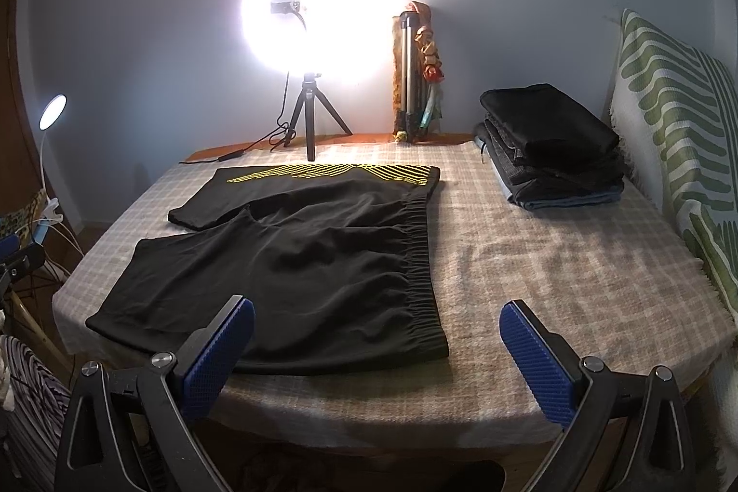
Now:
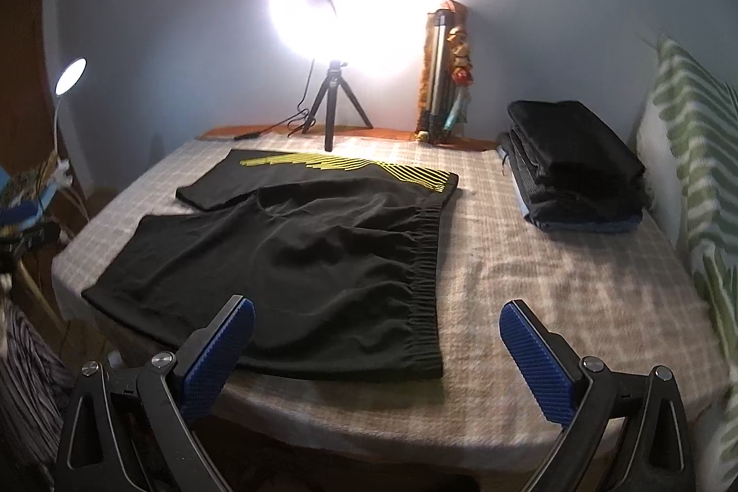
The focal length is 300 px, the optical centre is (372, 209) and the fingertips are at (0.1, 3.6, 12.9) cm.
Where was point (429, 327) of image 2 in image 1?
[429, 311]
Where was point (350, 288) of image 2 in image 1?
[347, 284]
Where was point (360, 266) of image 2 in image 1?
[354, 263]
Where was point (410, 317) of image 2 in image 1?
[409, 304]
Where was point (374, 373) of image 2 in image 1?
[381, 360]
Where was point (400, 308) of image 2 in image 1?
[398, 296]
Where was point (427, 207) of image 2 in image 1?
[412, 200]
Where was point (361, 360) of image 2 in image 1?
[366, 350]
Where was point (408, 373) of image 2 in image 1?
[414, 356]
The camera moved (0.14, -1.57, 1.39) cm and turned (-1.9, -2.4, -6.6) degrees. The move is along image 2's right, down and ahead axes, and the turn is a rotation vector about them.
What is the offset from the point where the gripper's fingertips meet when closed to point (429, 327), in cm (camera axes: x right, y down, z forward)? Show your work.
Match in image 1: (429, 311)
Lens distortion: too large to triangulate
Estimated depth ≈ 26.9 cm
Right of the camera ≈ 5.5 cm
Down from the camera ≈ 11.4 cm
From the fingertips = (right, down, depth) − fingertips = (5.5, 11.4, 26.9) − (0.1, 3.6, 12.9) = (5.4, 7.8, 14.0) cm
Would closing now pinch that exact spot? no
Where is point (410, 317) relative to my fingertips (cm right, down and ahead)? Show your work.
Match in image 1: (409, 304)
Lens distortion: too large to triangulate
Estimated depth ≈ 28.1 cm
Right of the camera ≈ 3.7 cm
Down from the camera ≈ 10.7 cm
From the fingertips = (right, down, depth) − fingertips = (3.7, 10.7, 28.1) − (0.1, 3.6, 12.9) = (3.6, 7.1, 15.2) cm
Would closing now pinch that exact spot? no
